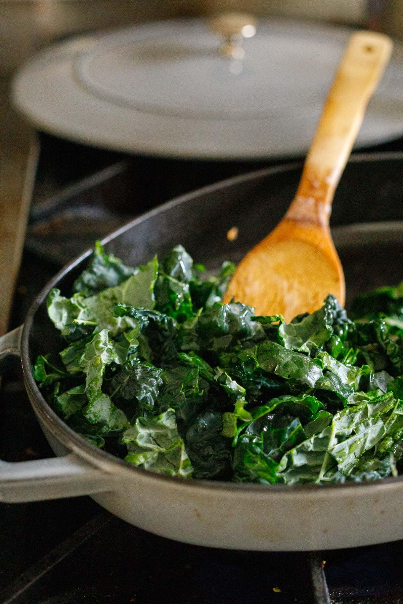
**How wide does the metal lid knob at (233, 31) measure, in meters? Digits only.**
0.043

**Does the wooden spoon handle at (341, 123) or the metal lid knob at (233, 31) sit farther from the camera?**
metal lid knob

